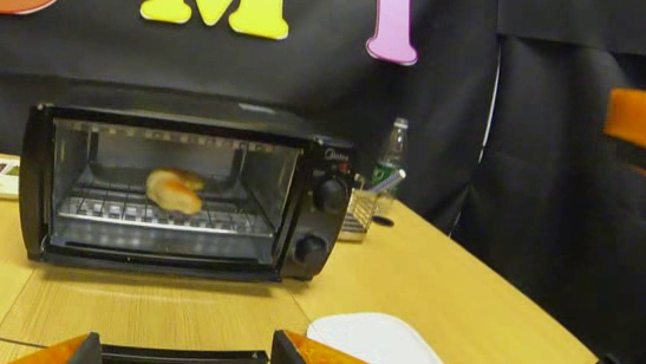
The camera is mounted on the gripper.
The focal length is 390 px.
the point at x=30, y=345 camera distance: 214mm.
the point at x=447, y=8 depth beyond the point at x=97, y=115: 698mm.
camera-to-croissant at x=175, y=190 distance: 405mm.
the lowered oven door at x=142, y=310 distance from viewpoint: 319mm.
